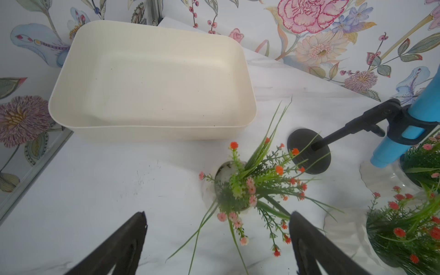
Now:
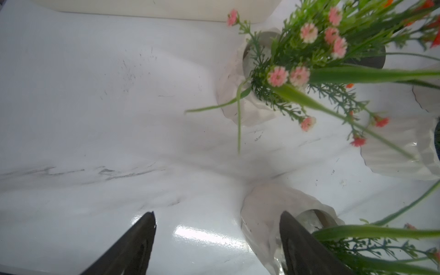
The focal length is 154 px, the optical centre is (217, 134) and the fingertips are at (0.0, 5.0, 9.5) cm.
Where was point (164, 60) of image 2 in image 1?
[166, 168]
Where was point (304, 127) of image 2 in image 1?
[243, 243]
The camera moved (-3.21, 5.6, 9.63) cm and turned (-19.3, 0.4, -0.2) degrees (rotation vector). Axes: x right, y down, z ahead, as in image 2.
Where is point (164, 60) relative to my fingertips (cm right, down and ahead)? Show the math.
Same point in image 1: (166, 168)
Lens distortion: small, but non-square pixels can throw off triangulation
Estimated depth ≈ 21.7 cm
Right of the camera ≈ -7.5 cm
Down from the camera ≈ -9.7 cm
From the fingertips = (right, down, depth) − fingertips = (-7.5, -9.7, 21.7) − (0.0, 5.0, 9.5) = (-7.5, -14.7, 12.2) cm
Between the fingers? no
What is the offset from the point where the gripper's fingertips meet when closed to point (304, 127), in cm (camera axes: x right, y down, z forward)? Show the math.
Same point in image 1: (243, 243)
Lens distortion: small
Corrected for the turn = (243, 243) rotated by (19.3, -0.4, 0.2) degrees = (238, 178)
Shift in x = 238 − 304 = -66 px
Pixels from centre = 238 − 217 = 21 px
Depth = (focal length × move right − pixels from centre × move ahead) ÷ shift = (154 × (-3.21) − 21 × 9.63) ÷ (-66) = (-494.34 − 202.23) ÷ (-66) = -696.57 ÷ (-66) = 10.6 cm
Right of the camera = (x − centre x) × depth ÷ focal length = (304 − 217) × 10.6 ÷ 154 = 6.0 cm
Down from the camera = (y − centre y) × depth ÷ focal length = (127 − 134) × 10.6 ÷ 154 = -0.5 cm
From the fingertips = (right, down, depth) − fingertips = (6.0, -0.5, 10.6) − (0.0, 5.0, 9.5) = (6.0, -5.5, 1.1) cm
Between the fingers? no
